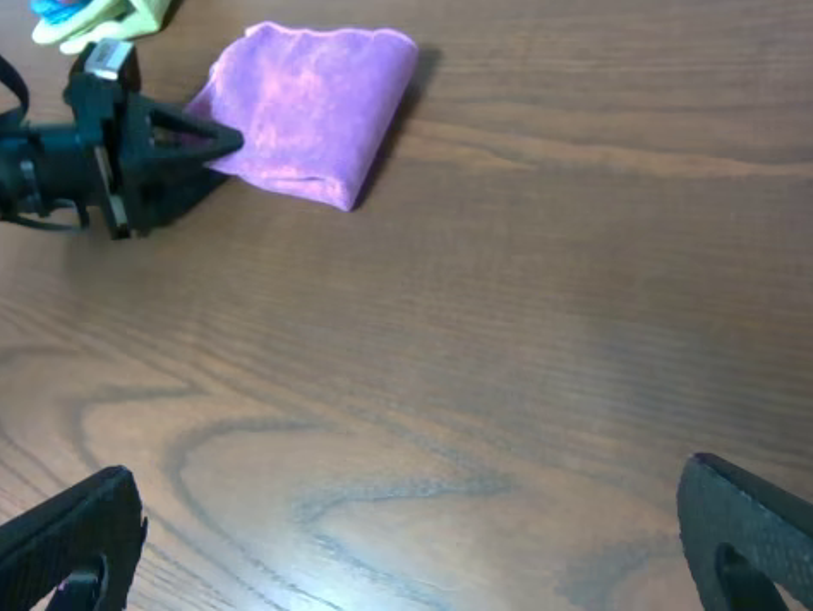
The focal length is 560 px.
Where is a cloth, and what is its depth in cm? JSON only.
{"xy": [304, 88], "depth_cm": 39.2}
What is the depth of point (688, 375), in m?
0.259
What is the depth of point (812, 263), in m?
0.261
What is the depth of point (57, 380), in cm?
39.0
